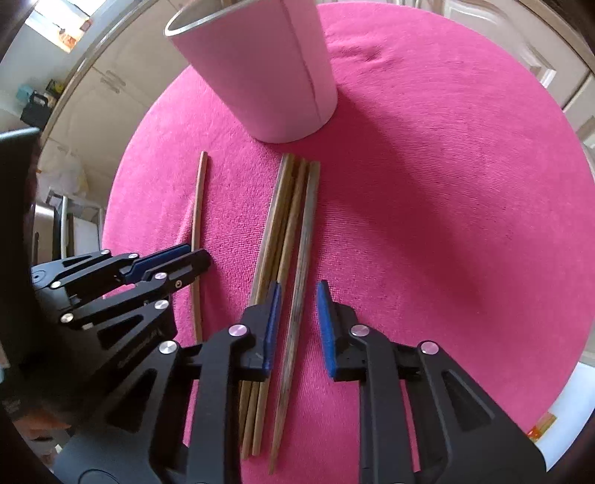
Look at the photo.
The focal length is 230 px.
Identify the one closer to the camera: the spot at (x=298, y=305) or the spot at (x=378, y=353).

The spot at (x=378, y=353)

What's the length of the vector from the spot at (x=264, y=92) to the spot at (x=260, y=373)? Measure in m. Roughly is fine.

~0.13 meters

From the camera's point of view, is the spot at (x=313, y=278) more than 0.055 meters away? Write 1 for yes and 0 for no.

1

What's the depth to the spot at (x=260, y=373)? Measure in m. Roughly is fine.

~0.06 meters

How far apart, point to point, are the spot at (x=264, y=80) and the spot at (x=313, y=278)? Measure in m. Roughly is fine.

~0.11 meters

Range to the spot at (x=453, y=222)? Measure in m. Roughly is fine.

~0.12 meters

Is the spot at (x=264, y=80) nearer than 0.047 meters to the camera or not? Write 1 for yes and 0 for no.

0

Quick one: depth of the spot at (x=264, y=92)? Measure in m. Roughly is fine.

~0.11 meters

